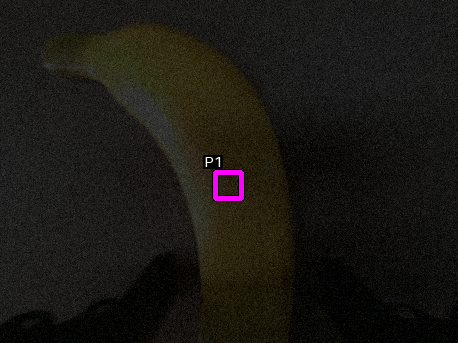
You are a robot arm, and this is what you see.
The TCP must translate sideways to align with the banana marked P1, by 0.5cm to the left.
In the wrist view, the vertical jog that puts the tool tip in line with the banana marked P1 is 5.1cm up.
